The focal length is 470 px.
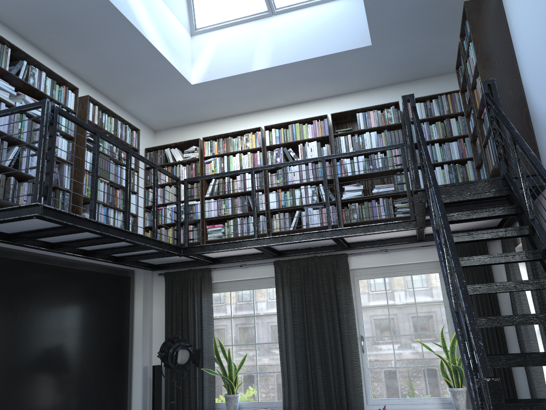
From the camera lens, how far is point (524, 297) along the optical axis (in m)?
4.57

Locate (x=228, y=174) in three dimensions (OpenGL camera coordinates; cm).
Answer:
(-52, 13, -553)

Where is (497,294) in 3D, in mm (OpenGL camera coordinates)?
(2471, -1199, -5207)

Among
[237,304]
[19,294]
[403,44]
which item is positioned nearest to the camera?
[19,294]

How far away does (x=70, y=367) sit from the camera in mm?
4924

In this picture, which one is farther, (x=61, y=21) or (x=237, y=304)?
(x=237, y=304)

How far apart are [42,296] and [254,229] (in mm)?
2244

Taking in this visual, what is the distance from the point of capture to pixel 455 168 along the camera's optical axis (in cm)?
545

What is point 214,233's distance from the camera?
612 cm

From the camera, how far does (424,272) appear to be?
560 cm

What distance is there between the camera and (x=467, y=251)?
5327 mm

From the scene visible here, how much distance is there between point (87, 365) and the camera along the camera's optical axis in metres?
5.17

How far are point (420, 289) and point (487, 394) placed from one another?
4336 mm

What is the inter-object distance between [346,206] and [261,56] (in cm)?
212

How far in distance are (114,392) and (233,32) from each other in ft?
15.0

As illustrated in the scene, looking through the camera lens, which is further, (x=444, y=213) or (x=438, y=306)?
(x=438, y=306)

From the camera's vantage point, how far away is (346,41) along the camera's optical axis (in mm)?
5408

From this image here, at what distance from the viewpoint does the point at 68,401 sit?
4.83 meters

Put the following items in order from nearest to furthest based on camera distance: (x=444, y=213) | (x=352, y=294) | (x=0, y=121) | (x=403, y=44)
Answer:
1. (x=444, y=213)
2. (x=0, y=121)
3. (x=403, y=44)
4. (x=352, y=294)

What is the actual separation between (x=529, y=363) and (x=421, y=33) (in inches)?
154

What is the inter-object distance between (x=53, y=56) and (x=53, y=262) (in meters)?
2.22

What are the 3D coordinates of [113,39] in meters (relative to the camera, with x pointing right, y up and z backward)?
(-1.66, 1.52, -4.91)
